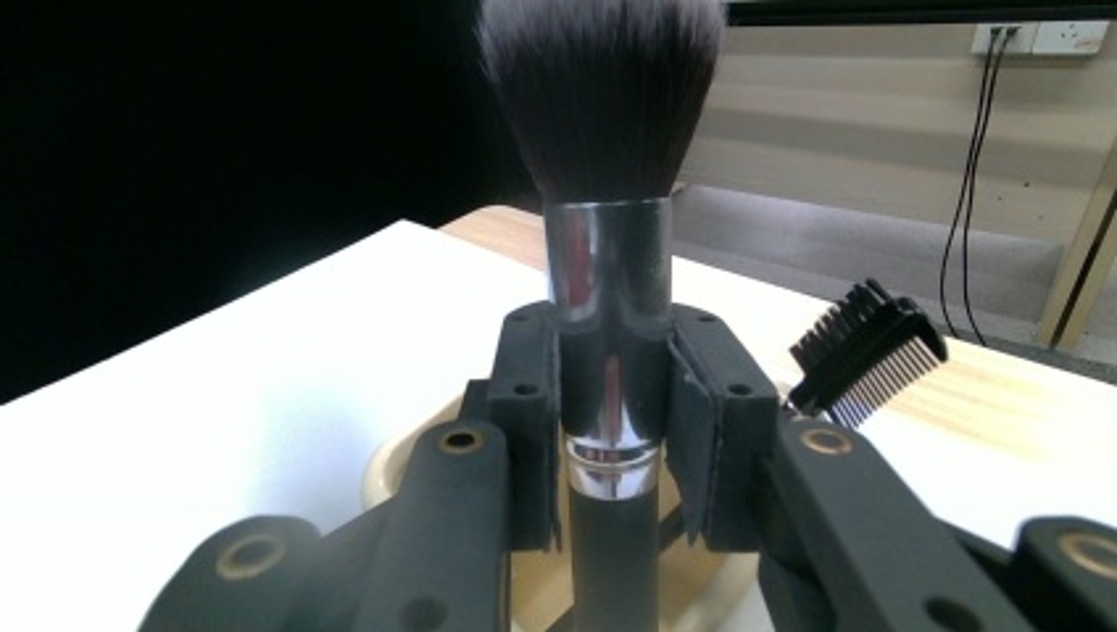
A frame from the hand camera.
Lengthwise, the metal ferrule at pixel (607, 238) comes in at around 4.5 cm.
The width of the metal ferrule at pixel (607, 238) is 1.6 cm.
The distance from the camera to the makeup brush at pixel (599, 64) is 7.2 cm.
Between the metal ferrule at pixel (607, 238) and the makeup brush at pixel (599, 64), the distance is 2.3 cm.
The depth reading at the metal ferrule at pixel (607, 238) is 8.1 cm.
